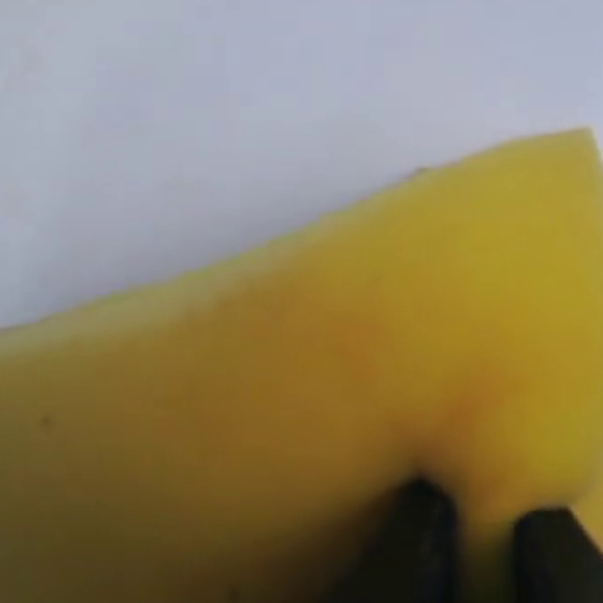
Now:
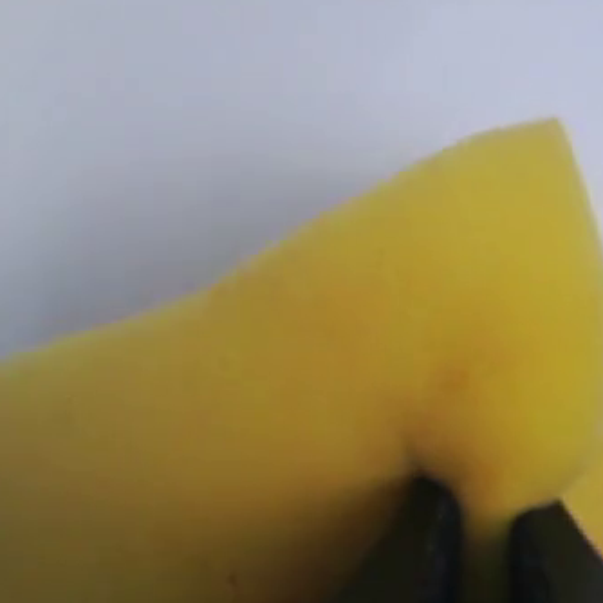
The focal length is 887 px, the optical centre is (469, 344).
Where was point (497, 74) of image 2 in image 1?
[497, 83]
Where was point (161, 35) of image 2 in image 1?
[145, 82]
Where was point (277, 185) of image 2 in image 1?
[271, 228]
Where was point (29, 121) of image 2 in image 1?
[26, 186]
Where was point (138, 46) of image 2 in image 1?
[123, 96]
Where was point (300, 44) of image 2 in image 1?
[284, 74]
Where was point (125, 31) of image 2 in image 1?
[110, 82]
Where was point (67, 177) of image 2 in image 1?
[65, 240]
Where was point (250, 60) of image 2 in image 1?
[234, 98]
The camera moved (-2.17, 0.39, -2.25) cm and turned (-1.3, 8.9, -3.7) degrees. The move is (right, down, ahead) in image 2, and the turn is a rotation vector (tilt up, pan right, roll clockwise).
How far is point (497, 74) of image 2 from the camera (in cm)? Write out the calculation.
Same point in image 1: (497, 83)
Lens distortion: small
With the camera's turn undone = (497, 83) rotated by (1.3, -8.9, 3.7) degrees = (376, 57)
Parallax in x = 376 - 497 = -121 px
Pixels from centre = 376 - 469 = -93 px
Depth = (focal length * move right - pixels from centre * move ahead) / parallax = (887 * (-2.17) - (-93) * (-2.25)) / (-121) = (-1924.79 - 209.25) / (-121) = -2134.04 / (-121) = 17.6 cm
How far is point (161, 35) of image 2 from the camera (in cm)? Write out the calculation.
Same point in image 1: (145, 82)
Lens distortion: small
With the camera's turn undone = (145, 82) rotated by (1.3, -8.9, 3.7) degrees = (-5, 13)
Parallax in x = -5 - 161 = -166 px
Pixels from centre = -5 - 469 = -474 px
Depth = (focal length * move right - pixels from centre * move ahead) / parallax = (887 * (-2.17) - (-474) * (-2.25)) / (-166) = (-1924.79 - 1066.5) / (-166) = -2991.29 / (-166) = 18.0 cm
